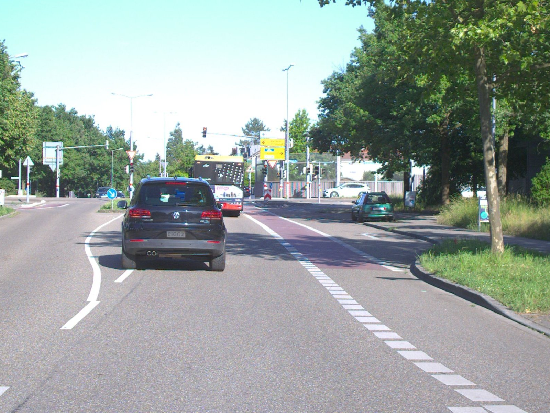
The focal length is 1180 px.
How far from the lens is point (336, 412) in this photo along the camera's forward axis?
8.24 meters

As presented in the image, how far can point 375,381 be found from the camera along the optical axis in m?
9.64

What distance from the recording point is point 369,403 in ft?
28.3

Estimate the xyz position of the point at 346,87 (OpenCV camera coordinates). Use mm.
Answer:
(4597, -7613, 75846)

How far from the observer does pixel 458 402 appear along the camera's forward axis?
8.81 m

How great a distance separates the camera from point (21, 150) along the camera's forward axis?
66684 mm

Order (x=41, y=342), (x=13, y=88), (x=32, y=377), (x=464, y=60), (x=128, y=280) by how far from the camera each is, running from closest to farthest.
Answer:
(x=32, y=377), (x=41, y=342), (x=128, y=280), (x=464, y=60), (x=13, y=88)

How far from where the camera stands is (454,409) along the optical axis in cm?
850

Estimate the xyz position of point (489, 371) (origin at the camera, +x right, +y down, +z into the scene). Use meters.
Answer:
(1.87, 1.43, 10.32)

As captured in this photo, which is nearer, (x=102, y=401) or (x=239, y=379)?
(x=102, y=401)

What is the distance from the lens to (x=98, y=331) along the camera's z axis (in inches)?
484

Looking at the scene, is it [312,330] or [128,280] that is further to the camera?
[128,280]

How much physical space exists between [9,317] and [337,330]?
3.79 metres

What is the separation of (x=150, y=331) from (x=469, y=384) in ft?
13.1

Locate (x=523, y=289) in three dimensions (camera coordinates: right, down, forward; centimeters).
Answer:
(351, 116, 1669)

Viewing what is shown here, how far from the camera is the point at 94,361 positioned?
10.3 metres

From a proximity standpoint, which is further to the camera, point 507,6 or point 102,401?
point 507,6

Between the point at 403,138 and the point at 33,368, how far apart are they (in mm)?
49138

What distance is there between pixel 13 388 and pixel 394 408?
287 centimetres

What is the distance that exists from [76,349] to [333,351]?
96.1 inches

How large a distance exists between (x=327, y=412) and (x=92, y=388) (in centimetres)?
192

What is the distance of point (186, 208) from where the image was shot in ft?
64.8

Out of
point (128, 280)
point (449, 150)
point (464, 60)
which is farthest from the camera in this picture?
point (449, 150)
